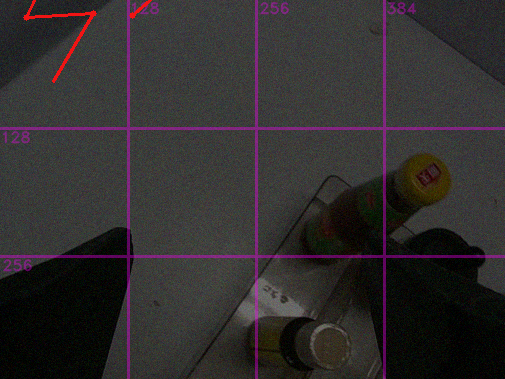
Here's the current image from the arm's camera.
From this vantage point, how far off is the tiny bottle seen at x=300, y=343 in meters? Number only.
0.262
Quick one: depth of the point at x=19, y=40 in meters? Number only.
0.435
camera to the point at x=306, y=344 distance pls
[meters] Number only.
0.251
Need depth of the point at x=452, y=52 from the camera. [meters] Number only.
0.557
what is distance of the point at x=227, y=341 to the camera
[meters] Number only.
0.382
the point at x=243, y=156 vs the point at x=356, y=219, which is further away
point at x=243, y=156
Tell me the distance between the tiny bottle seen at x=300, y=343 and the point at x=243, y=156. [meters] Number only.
0.231
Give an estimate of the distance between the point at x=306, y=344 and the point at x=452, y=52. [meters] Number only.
0.480
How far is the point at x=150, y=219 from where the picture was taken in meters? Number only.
0.405
